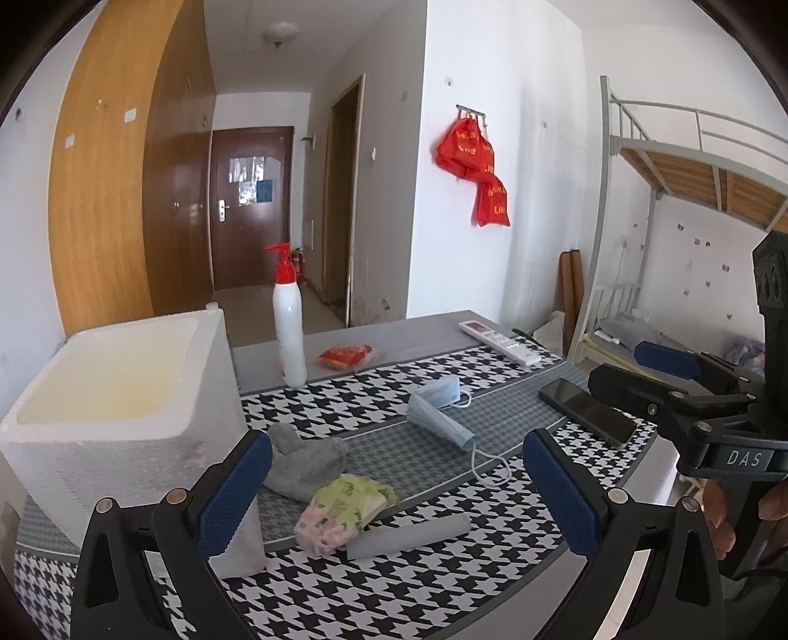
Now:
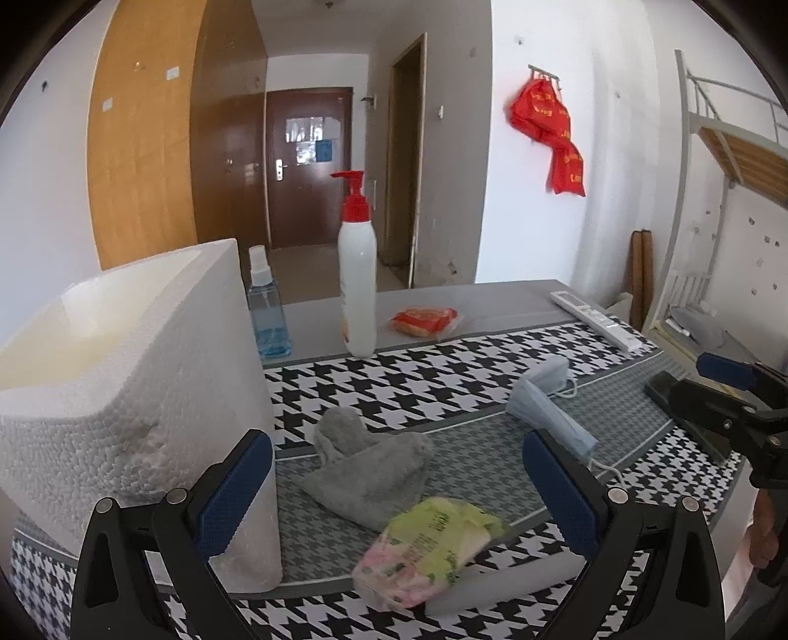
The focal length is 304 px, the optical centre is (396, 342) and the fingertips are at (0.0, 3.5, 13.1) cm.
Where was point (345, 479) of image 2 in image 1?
[286, 470]
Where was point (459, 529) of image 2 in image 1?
[362, 493]
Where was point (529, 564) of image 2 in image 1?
[422, 523]
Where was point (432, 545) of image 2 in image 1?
[345, 506]
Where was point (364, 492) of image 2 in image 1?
[299, 478]
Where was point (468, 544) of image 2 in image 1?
[370, 503]
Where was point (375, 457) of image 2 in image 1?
[306, 455]
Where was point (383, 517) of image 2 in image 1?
[313, 492]
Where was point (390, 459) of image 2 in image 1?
[317, 455]
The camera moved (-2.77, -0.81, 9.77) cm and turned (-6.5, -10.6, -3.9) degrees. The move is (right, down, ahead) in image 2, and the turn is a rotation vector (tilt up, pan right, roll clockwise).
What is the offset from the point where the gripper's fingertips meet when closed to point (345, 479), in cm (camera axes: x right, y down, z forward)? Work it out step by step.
Match in image 1: (286, 470)
Lens distortion: too large to triangulate
Estimated depth ≈ 19.4 cm
Right of the camera ≈ -3.5 cm
Down from the camera ≈ 9.5 cm
From the fingertips = (right, down, depth) - fingertips = (-3.5, 9.5, 19.4) - (0.0, 3.5, 13.1) = (-3.5, 6.0, 6.3) cm
Between the fingers? no
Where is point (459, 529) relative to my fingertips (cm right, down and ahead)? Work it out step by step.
Match in image 1: (362, 493)
Lens distortion: too large to triangulate
Estimated depth ≈ 14.5 cm
Right of the camera ≈ 3.6 cm
Down from the camera ≈ 10.5 cm
From the fingertips = (right, down, depth) - fingertips = (3.6, 10.5, 14.5) - (0.0, 3.5, 13.1) = (3.6, 7.0, 1.4) cm
Between the fingers? no
